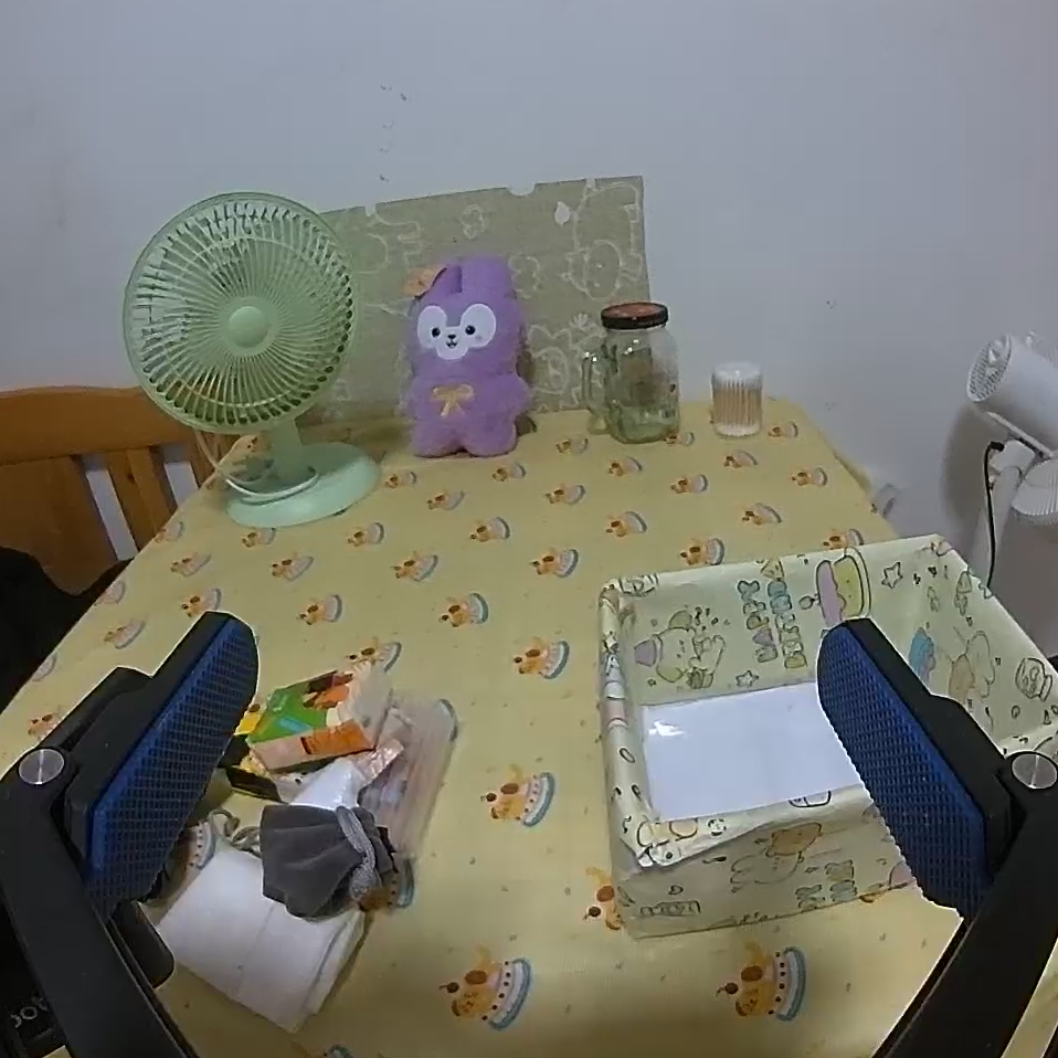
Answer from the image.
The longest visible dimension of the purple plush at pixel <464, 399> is 22.2 centimeters.
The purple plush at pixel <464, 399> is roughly 12.0 centimeters across.
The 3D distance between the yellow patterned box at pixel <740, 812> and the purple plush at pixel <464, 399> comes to 57.6 centimeters.
